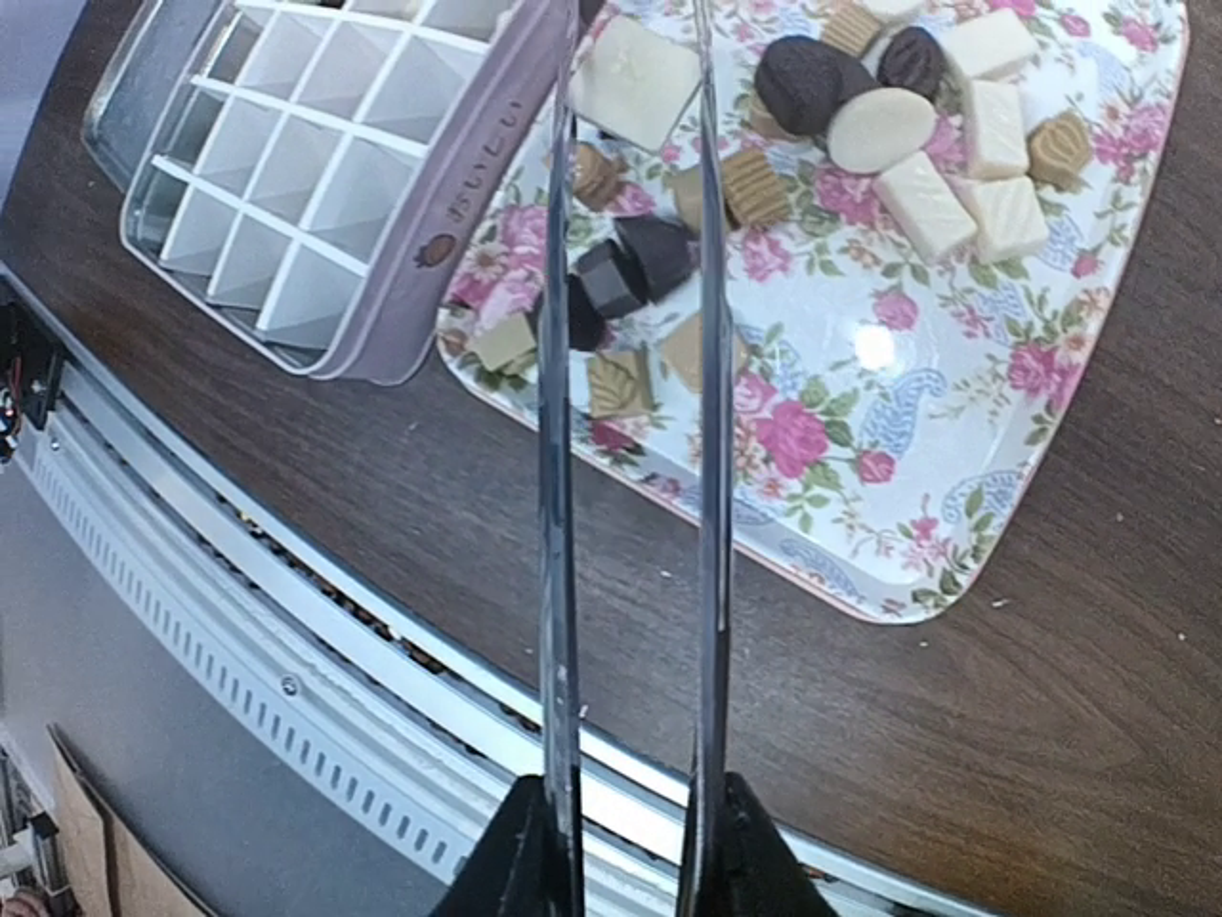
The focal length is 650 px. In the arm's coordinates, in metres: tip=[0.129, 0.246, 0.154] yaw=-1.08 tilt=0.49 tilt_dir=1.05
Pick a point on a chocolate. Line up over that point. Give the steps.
Chocolate: at (913, 62)
Spot straight below the gripper: (739, 600)
Error right in the image ≈ 0.075 m
Error up in the image ≈ 0.189 m
Image right, in the arm's axes = (cos(yaw), sin(yaw)) = (cos(-1.08), sin(-1.08)) = (0.471, -0.882)
Image up, in the arm's axes = (-sin(yaw), cos(yaw)) = (0.882, 0.471)
Move = error right × image right + error up × image up = 0.075 × (0.471, -0.882) + 0.189 × (0.882, 0.471) = (0.202, 0.023) m
Goal = tip + move = (0.129, 0.246) + (0.202, 0.023) = (0.331, 0.269) m
Distance to move = √(0.202² + 0.023²) = 0.203 m
Lined up to begin with (within 0.02 m)? 0.203 ≥ 0.02, so no
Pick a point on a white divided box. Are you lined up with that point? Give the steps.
White divided box: at (312, 119)
Spot straight below the gripper: (739, 600)
Error right in the image ≈ -0.151 m
Error up in the image ≈ 0.191 m
Image right, in the arm's axes = (cos(yaw), sin(yaw)) = (cos(-1.08), sin(-1.08)) = (0.471, -0.882)
Image up, in the arm's axes = (-sin(yaw), cos(yaw)) = (0.882, 0.471)
Move = error right × image right + error up × image up = -0.151 × (0.471, -0.882) + 0.191 × (0.882, 0.471) = (0.097, 0.223) m
Goal = tip + move = (0.129, 0.246) + (0.097, 0.223) = (0.226, 0.469) m
Distance to move = √(0.097² + 0.223²) = 0.243 m
Lined up (within 0.02 m)? 0.243 ≥ 0.02, so no
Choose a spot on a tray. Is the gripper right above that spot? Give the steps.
Tray: at (256, 214)
Spot straight below the gripper: (739, 600)
Error right in the image ≈ -0.177 m
Error up in the image ≈ 0.155 m
Image right, in the arm's axes = (cos(yaw), sin(yaw)) = (cos(-1.08), sin(-1.08)) = (0.471, -0.882)
Image up, in the arm's axes = (-sin(yaw), cos(yaw)) = (0.882, 0.471)
Move = error right × image right + error up × image up = -0.177 × (0.471, -0.882) + 0.155 × (0.882, 0.471) = (0.053, 0.229) m
Goal = tip + move = (0.129, 0.246) + (0.053, 0.229) = (0.182, 0.475) m
Distance to move = √(0.053² + 0.229²) = 0.235 m
Lined up (within 0.02 m)? 0.235 ≥ 0.02, so no
